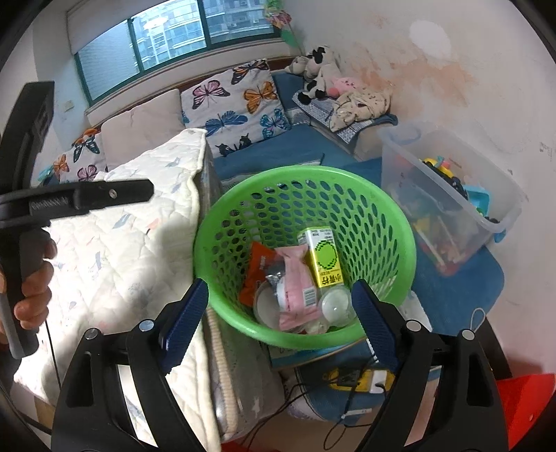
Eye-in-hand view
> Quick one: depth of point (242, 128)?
108.1 centimetres
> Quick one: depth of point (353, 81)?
86.5 centimetres
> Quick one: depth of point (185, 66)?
134.3 centimetres
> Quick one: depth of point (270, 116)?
111.0 centimetres
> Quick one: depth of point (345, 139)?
82.2 centimetres
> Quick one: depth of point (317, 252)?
33.3 centimetres
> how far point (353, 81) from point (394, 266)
102.5 centimetres
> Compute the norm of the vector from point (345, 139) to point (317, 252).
66.9 centimetres
